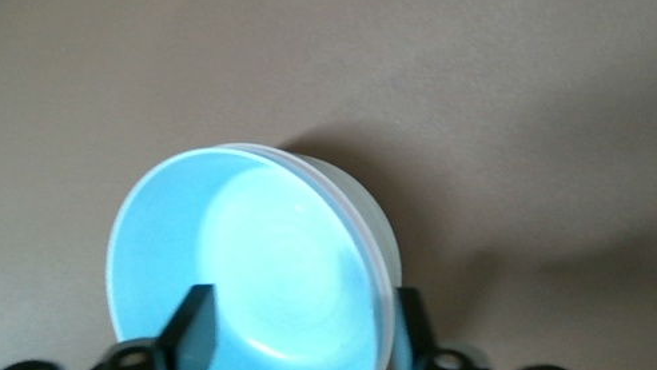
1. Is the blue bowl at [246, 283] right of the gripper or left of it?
left
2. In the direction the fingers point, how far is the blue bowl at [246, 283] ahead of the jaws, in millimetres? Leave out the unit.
67
